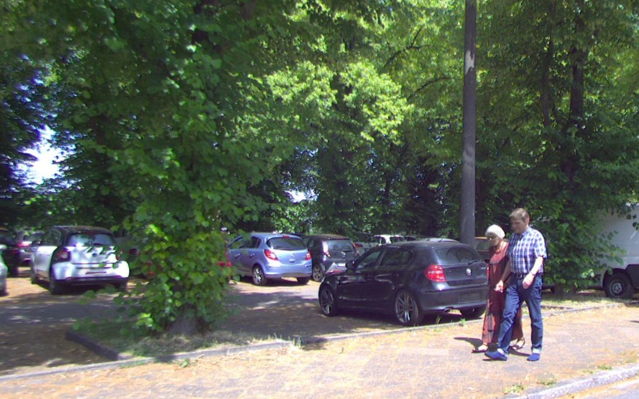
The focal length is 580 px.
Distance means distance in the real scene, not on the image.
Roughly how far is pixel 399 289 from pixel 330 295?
86.2 inches

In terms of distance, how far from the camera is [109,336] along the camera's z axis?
8.12 meters

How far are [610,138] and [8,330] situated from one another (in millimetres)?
11685

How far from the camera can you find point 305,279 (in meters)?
17.6

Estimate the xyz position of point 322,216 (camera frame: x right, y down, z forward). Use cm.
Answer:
(19, 68, 2383)

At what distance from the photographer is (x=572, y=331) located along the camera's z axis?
809 centimetres

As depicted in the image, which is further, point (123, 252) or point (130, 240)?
point (130, 240)

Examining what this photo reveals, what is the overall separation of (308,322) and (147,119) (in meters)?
4.62

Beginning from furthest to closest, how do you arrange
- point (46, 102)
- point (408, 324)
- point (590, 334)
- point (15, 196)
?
point (15, 196), point (46, 102), point (408, 324), point (590, 334)

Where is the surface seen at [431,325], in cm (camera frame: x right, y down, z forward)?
(168, 181, 839)

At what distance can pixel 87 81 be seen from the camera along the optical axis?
8.01 metres

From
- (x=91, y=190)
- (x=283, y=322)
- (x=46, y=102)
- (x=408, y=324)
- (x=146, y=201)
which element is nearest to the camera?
(x=146, y=201)

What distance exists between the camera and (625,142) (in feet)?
37.7

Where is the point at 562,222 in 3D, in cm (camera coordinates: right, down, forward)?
(515, 45, 1159)

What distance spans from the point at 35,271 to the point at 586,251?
46.4 ft

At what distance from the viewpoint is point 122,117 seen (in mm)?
8163

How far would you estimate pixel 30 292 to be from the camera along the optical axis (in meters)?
14.5

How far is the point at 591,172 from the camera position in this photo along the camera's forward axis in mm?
11859

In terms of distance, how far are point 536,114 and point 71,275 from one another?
447 inches

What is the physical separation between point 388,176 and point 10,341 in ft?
102

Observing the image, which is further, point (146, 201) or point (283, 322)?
point (283, 322)

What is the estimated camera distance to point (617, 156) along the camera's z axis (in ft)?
38.6

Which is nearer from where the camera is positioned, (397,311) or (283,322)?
(397,311)
